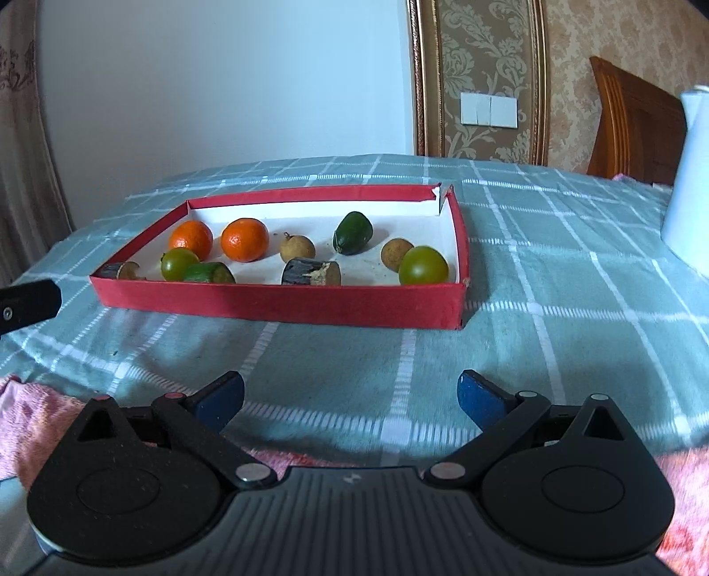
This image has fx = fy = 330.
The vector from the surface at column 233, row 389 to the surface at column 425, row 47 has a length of 33.6 inches.
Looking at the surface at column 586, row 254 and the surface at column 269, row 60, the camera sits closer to the surface at column 586, row 254.
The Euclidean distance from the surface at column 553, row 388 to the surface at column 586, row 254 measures 7.4 inches.
